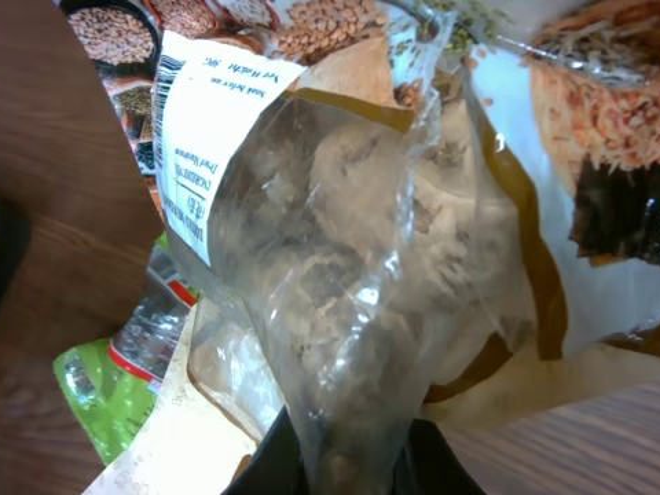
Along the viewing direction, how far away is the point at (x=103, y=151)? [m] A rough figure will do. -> 0.50 m.
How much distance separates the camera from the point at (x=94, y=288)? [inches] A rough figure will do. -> 18 in.
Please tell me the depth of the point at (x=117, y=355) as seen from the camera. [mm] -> 359 mm.
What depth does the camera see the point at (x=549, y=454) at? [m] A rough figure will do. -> 0.28 m.
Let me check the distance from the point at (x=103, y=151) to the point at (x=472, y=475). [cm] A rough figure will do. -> 47 cm.
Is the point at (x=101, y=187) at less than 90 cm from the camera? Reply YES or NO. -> YES.
